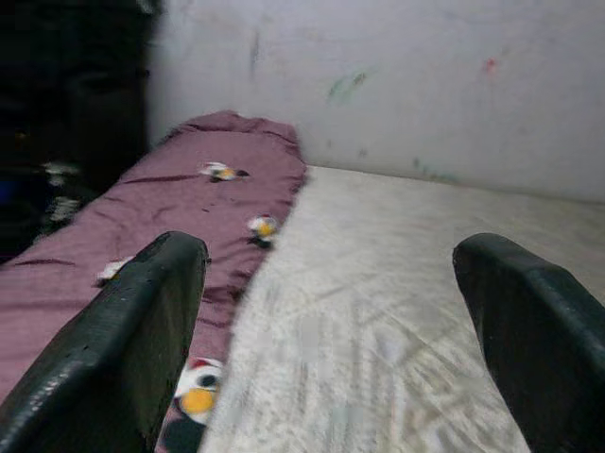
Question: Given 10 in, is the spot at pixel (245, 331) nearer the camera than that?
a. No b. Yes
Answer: a. No

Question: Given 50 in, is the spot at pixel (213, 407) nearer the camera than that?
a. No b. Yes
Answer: b. Yes

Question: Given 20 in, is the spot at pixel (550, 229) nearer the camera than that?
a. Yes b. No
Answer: b. No

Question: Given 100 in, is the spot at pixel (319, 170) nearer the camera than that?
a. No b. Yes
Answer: b. Yes

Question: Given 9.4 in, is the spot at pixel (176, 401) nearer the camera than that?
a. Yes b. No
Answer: b. No

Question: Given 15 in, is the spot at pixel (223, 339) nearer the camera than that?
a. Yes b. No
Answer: b. No

